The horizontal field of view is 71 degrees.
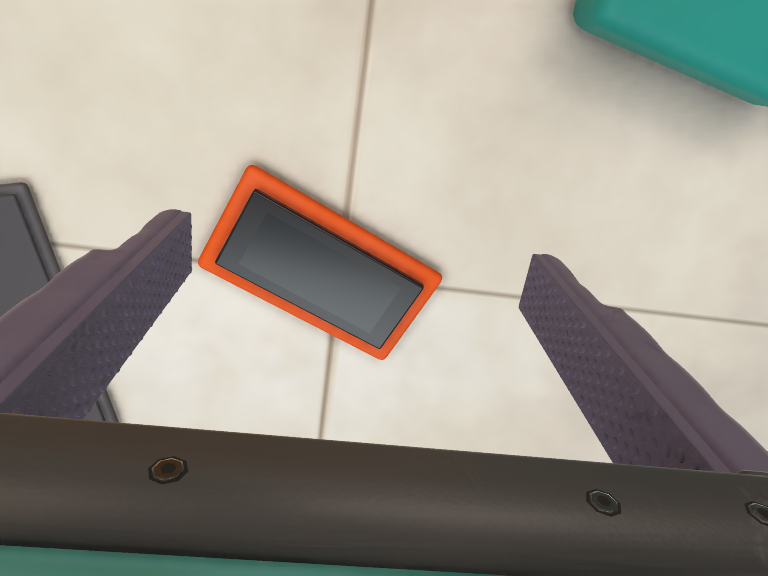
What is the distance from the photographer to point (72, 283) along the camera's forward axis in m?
0.13

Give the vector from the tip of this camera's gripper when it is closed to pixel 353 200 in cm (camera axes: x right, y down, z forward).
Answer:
(-1.4, -5.2, 17.1)

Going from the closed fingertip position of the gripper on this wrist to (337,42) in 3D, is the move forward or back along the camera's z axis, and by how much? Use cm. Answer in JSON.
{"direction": "forward", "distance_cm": 12.9}

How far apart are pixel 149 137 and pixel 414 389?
0.27 metres

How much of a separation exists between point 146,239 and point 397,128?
23.0 centimetres

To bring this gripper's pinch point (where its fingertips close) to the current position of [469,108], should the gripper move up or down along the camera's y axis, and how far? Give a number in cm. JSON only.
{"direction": "up", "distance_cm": 10.9}

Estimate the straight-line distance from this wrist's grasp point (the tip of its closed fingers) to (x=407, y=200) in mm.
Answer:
182

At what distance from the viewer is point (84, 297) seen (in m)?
0.13

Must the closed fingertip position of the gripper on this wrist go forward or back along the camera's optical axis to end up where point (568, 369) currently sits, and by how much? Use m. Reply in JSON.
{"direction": "back", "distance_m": 0.041}

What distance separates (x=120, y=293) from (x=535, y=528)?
11.4 cm

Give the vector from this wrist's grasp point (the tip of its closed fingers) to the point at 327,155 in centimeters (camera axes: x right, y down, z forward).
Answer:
(-3.0, -8.0, 15.7)

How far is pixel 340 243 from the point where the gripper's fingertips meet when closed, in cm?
16.9

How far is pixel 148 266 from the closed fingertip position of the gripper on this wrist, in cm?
7.9

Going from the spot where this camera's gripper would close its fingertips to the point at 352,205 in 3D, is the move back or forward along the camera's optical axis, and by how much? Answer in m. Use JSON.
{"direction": "forward", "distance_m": 0.172}

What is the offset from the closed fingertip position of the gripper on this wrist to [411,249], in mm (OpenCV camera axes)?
(28, -18, 188)

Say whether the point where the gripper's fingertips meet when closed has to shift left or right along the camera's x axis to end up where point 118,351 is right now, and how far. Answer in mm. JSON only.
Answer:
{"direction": "left", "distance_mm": 61}

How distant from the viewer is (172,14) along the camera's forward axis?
0.33 metres

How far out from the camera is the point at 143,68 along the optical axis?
1.109 ft

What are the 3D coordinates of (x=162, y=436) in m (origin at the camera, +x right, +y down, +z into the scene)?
(-0.031, 0.020, 0.074)

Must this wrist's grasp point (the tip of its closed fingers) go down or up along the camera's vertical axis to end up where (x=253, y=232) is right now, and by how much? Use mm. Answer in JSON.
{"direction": "up", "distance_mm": 28}
